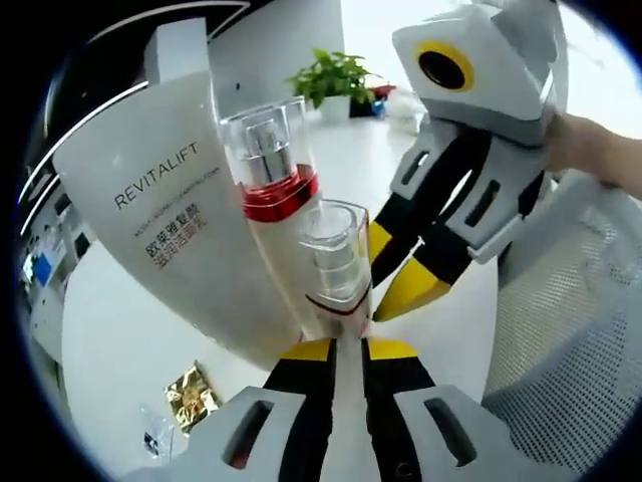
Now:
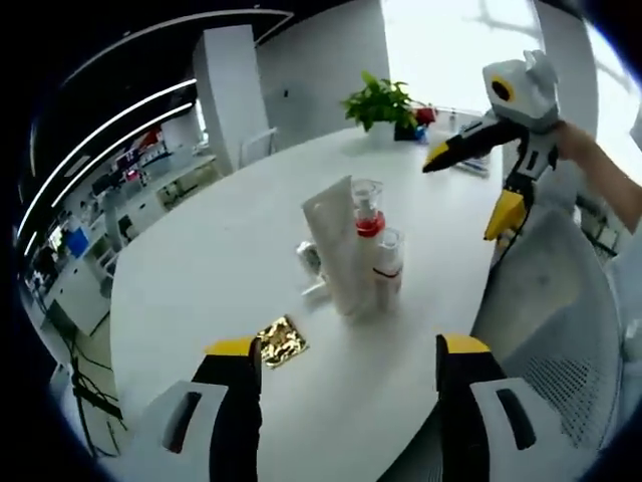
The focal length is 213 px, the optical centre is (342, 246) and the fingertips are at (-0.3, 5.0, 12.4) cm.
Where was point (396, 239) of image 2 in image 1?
[350, 224]
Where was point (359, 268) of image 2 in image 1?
[278, 286]
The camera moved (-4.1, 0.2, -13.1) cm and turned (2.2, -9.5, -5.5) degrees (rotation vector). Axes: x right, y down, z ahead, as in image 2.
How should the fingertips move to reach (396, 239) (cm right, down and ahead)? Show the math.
Same point in image 1: (350, 224)
Lens distortion: too large to triangulate
Estimated depth ≈ 21.1 cm
Right of the camera ≈ 5.5 cm
Down from the camera ≈ -0.7 cm
Offset = (right, down, depth) − fingertips = (5.5, -0.7, 21.1) − (-0.3, 5.0, 12.4) = (5.8, -5.7, 8.7) cm
Between the fingers? no
